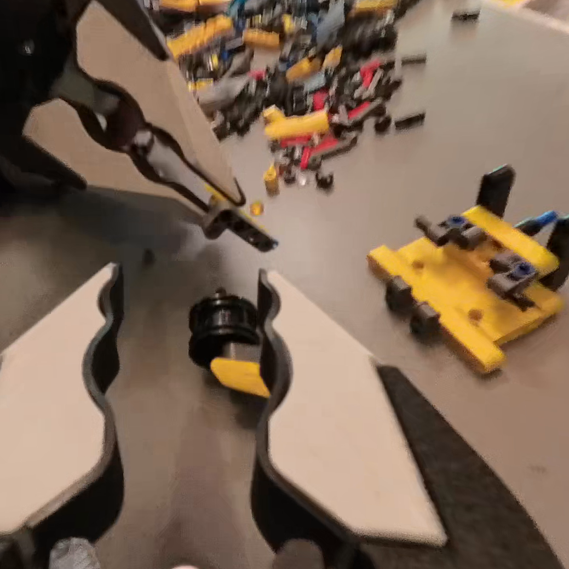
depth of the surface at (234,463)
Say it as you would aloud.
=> Seventeen centimetres.
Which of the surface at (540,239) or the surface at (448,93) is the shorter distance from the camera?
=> The surface at (540,239).
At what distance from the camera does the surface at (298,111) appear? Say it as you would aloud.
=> Thirty centimetres.
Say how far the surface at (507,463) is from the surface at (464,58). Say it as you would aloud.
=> Twenty-six centimetres.
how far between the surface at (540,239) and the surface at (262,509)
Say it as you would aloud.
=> Nineteen centimetres.
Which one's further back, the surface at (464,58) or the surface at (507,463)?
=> The surface at (464,58).
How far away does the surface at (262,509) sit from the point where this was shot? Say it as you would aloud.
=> Eight centimetres.
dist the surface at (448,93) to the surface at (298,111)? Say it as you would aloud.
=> Nine centimetres.
